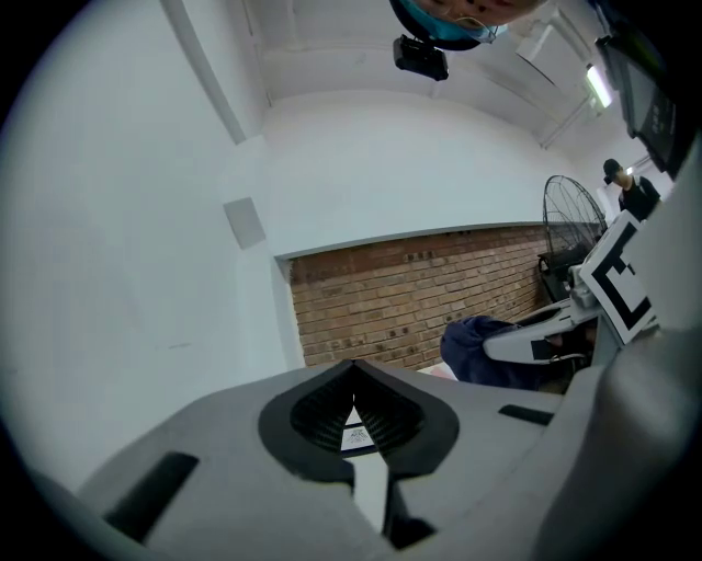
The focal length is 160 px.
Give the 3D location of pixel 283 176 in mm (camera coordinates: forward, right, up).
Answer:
(858, -405, 611)

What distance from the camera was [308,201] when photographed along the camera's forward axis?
0.84 metres

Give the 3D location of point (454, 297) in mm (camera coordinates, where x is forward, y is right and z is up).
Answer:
(927, 638, -116)

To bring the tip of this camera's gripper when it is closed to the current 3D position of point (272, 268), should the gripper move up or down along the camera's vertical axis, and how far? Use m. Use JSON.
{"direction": "up", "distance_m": 0.101}

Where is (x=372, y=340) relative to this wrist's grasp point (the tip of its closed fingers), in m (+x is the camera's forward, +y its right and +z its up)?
(0.763, 0.107, -0.284)

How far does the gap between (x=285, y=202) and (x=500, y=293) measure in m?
1.52

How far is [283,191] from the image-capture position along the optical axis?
84.1 cm

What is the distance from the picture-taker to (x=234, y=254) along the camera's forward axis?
670mm

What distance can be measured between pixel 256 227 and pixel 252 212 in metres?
0.07

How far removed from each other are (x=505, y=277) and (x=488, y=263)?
0.19 metres

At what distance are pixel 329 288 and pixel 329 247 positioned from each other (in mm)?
235

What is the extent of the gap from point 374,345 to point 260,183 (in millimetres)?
1047

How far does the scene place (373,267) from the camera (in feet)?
3.10

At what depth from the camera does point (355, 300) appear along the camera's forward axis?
2.987 ft

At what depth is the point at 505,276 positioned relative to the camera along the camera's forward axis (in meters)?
0.96

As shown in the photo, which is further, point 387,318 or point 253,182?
point 387,318

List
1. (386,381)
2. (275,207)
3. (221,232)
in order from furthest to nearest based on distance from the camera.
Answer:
(275,207) → (221,232) → (386,381)

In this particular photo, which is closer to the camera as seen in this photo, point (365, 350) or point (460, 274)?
point (365, 350)

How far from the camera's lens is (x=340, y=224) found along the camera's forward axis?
0.82 meters

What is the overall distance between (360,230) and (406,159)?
630 millimetres

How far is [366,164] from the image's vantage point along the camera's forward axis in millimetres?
893

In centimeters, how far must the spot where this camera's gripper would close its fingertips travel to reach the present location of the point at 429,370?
67.3

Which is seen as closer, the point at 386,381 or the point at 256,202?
the point at 386,381

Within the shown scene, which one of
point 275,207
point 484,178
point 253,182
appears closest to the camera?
point 253,182

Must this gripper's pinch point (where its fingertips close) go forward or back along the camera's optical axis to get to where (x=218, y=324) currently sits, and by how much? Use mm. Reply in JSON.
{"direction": "forward", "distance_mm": 382}

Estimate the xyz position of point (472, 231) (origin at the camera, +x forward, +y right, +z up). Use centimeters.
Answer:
(101.2, 86.5, 33.9)

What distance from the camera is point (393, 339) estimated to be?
87.6cm
